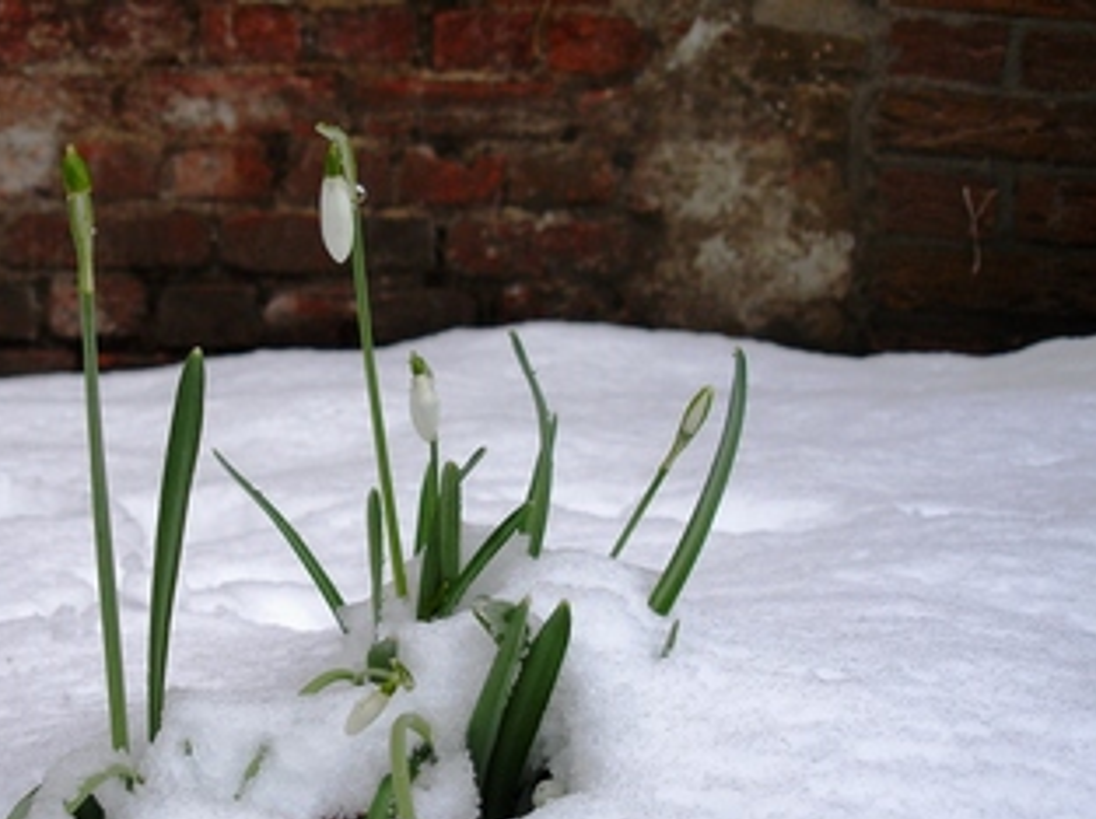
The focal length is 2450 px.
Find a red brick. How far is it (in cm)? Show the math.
Position in the image: (453, 106)
Endpoints: (309, 106), (572, 113)
Size in pixels = sqrt((572 - 309)**2 + (113 - 106)**2) = 263 px
Real size ~ 23.3 cm
Depth = focal length * real size / size in pixels = 2450 * 23.3 / 263 = 217.1 cm
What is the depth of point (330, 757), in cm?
118.1
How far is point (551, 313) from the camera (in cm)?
223.9
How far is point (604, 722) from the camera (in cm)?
118.1
